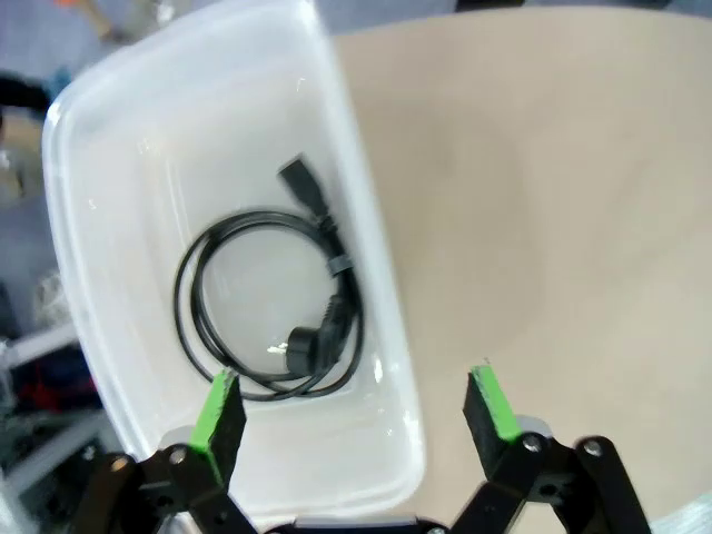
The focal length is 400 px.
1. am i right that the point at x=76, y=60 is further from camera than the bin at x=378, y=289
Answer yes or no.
yes
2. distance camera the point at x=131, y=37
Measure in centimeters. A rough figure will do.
118 centimeters
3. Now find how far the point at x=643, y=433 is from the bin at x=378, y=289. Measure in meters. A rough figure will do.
0.35 meters
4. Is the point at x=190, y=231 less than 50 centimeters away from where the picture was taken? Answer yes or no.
yes
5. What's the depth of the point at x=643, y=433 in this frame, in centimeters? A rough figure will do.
33 centimeters
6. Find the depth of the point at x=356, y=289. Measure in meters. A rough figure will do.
0.30 meters
